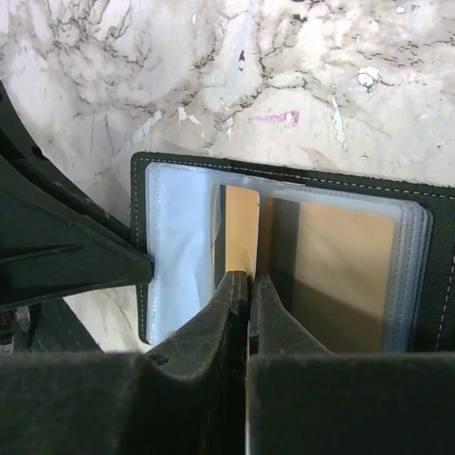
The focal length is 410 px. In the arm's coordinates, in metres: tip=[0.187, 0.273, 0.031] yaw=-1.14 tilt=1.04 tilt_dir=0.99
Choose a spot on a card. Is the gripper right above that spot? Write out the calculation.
Card: pixel (242, 236)
Where the gripper would land: (289, 274)
Error right in the picture ~ -0.008 m
Error up in the picture ~ 0.016 m
Picture right, in the arm's axes = (cos(yaw), sin(yaw)) = (cos(-1.14), sin(-1.14)) = (0.418, -0.909)
Picture up, in the arm's axes = (-sin(yaw), cos(yaw)) = (0.909, 0.418)
Move = error right * picture right + error up * picture up = -0.008 * (0.418, -0.909) + 0.016 * (0.909, 0.418) = (0.011, 0.014) m
Goal = tip + move = (0.187, 0.273) + (0.011, 0.014) = (0.198, 0.287) m
Length of the move = sqrt(0.011**2 + 0.014**2) = 0.018 m
Lined up (within 0.02 m)? 0.018 < 0.02, so yes
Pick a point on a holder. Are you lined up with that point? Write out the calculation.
Holder: pixel (451, 256)
Where the gripper would land: (289, 274)
Error right in the picture ~ 0.064 m
Error up in the picture ~ 0.012 m
Picture right, in the arm's axes = (cos(yaw), sin(yaw)) = (cos(-1.14), sin(-1.14)) = (0.418, -0.909)
Picture up, in the arm's axes = (-sin(yaw), cos(yaw)) = (0.909, 0.418)
Move = error right * picture right + error up * picture up = 0.064 * (0.418, -0.909) + 0.012 * (0.909, 0.418) = (0.038, -0.053) m
Goal = tip + move = (0.187, 0.273) + (0.038, -0.053) = (0.225, 0.220) m
Length of the move = sqrt(0.038**2 + (-0.053)**2) = 0.065 m
Lined up (within 0.02 m)? 0.065 >= 0.02, so no
